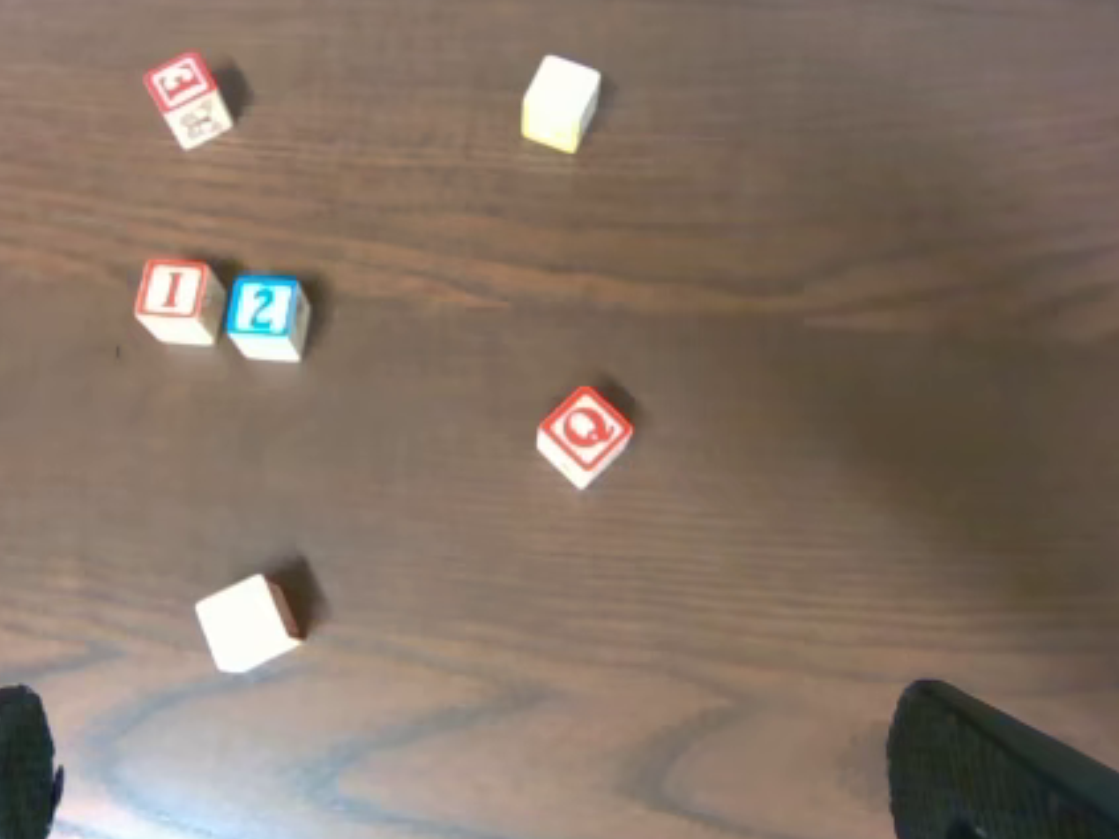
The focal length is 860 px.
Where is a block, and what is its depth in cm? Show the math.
Pixel: (244, 615)
Endpoints: (208, 642), (287, 605)
Size in the image = √((287 - 208)² + (642 - 605)²) = 87 px
True size ≈ 3.6 cm
Depth = focal length · true size / size in the image = 860 · 3.6 / 87 = 35.6 cm
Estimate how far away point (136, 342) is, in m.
0.431
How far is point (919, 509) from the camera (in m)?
0.384
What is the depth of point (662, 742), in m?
0.362
